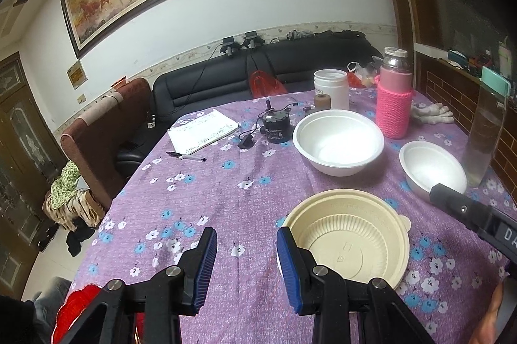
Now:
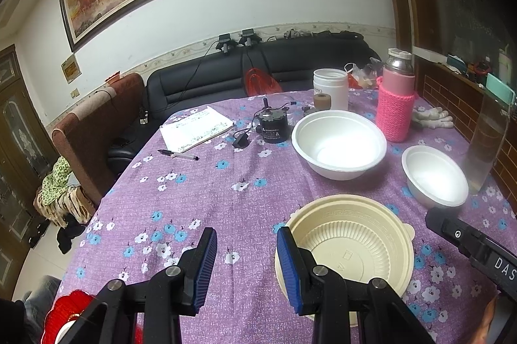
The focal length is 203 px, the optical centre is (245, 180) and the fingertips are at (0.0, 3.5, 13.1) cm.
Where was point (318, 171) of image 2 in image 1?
[318, 168]
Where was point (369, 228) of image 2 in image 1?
[367, 220]
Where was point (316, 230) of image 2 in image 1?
[317, 223]
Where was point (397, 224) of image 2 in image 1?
[395, 217]
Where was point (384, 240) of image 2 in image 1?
[383, 232]
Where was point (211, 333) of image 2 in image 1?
[217, 321]
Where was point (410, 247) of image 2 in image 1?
[406, 239]
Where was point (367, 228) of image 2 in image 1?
[366, 221]
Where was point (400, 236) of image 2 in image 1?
[397, 228]
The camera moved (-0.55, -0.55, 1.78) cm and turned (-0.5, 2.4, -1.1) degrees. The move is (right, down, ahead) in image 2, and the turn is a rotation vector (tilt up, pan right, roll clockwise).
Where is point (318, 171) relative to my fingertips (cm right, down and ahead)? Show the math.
Match in image 1: (318, 168)
Lens distortion: small
With the camera's turn undone = (318, 168) rotated by (0.5, -2.4, 1.1) degrees = (309, 168)
Disparity in x = 309 - 318 = -9 px, too small to triangulate
Estimated depth ≈ 27.2 cm
Right of the camera ≈ 10.1 cm
Down from the camera ≈ -1.3 cm
Offset = (right, down, depth) - fingertips = (10.1, -1.3, 27.2) - (0.0, 3.5, 13.1) = (10.1, -4.8, 14.1) cm
Is that point where the fingertips would close? no
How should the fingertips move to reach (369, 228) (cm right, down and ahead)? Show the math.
Match in image 1: (367, 220)
Lens distortion: too large to triangulate
Estimated depth ≈ 20.1 cm
Right of the camera ≈ 14.4 cm
Down from the camera ≈ 5.6 cm
Offset = (right, down, depth) - fingertips = (14.4, 5.6, 20.1) - (0.0, 3.5, 13.1) = (14.4, 2.1, 7.0) cm
Is that point where the fingertips would close? no
